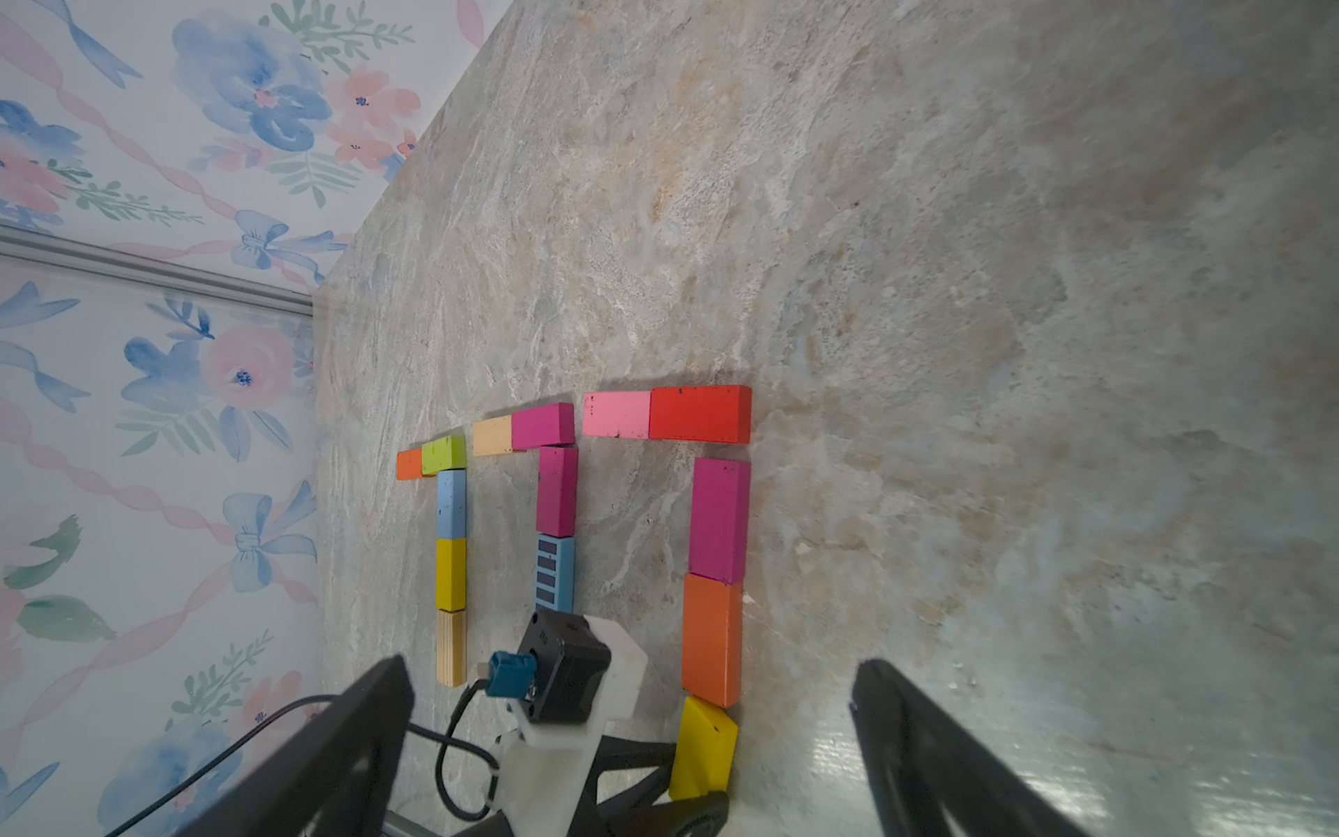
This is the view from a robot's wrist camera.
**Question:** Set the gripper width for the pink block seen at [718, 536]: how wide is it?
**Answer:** 0.032 meters.

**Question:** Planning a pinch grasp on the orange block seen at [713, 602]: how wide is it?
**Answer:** 0.033 meters.

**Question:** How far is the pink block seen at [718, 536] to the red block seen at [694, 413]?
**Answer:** 0.065 meters.

